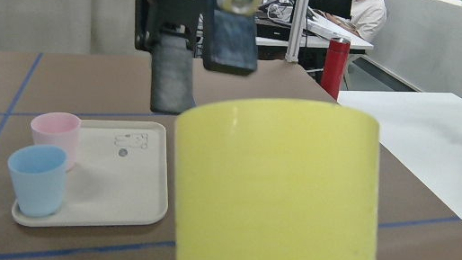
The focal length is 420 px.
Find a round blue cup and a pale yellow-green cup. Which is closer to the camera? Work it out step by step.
Round blue cup: at (41, 201), depth: about 55.4 cm
Pale yellow-green cup: at (277, 174), depth: about 11.2 cm
Depths: 11.2 < 55.4
Answer: pale yellow-green cup
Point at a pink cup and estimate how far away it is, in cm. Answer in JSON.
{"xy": [56, 124], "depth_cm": 69.0}
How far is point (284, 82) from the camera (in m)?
1.122
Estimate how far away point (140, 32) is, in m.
0.284
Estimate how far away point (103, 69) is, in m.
1.056
